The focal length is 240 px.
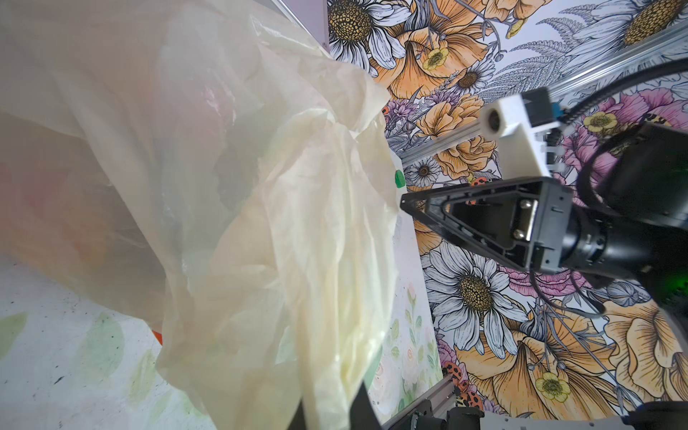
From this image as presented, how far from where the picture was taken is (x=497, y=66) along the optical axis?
67.7 centimetres

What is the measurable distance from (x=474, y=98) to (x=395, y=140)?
0.28 metres

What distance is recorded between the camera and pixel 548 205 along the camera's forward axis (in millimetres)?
175

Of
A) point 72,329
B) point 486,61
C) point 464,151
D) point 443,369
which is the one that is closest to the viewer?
point 72,329

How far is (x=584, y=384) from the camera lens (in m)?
0.58

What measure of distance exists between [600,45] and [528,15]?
27.0 centimetres

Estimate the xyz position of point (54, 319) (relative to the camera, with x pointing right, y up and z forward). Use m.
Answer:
(-0.215, -0.081, 0.185)

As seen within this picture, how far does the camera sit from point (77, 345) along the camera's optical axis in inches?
7.47

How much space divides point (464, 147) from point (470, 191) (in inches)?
32.62

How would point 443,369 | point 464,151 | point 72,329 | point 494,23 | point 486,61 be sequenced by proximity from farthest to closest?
1. point 464,151
2. point 443,369
3. point 486,61
4. point 494,23
5. point 72,329

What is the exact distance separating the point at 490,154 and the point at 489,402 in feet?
2.34

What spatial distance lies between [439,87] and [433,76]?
0.05 meters

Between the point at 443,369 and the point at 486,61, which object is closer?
the point at 486,61

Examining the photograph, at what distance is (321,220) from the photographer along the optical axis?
0.07 m

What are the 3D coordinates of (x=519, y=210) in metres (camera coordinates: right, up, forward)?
(0.141, -0.002, 0.184)

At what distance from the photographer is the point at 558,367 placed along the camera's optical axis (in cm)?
61.4

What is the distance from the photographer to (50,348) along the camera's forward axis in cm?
18.0

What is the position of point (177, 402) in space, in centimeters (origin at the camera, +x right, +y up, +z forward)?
(-14.9, -17.2, 22.8)

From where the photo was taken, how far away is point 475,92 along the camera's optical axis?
0.75m

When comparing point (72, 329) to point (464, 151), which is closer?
point (72, 329)

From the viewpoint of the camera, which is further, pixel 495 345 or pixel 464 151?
pixel 464 151

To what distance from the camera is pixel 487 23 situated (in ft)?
1.88

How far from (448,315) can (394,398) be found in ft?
1.31
